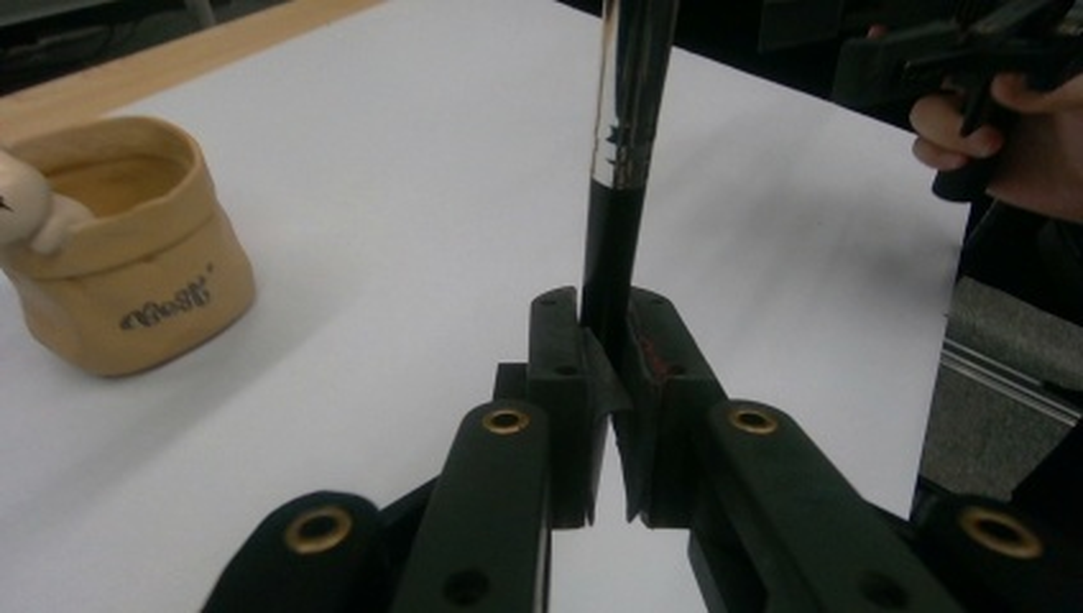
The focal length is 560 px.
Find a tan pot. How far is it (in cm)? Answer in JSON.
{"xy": [121, 261], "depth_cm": 19.7}
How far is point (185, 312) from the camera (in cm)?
22.7
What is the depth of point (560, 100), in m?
0.419
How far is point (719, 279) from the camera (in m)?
0.313
